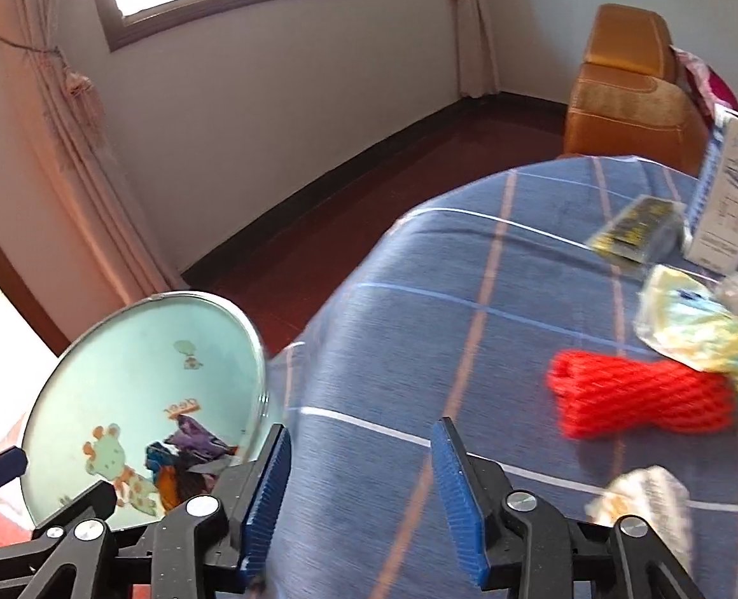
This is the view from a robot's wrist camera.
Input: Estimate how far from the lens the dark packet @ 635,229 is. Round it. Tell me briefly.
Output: The dark packet @ 635,229 sits about 25 centimetres away.
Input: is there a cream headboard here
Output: no
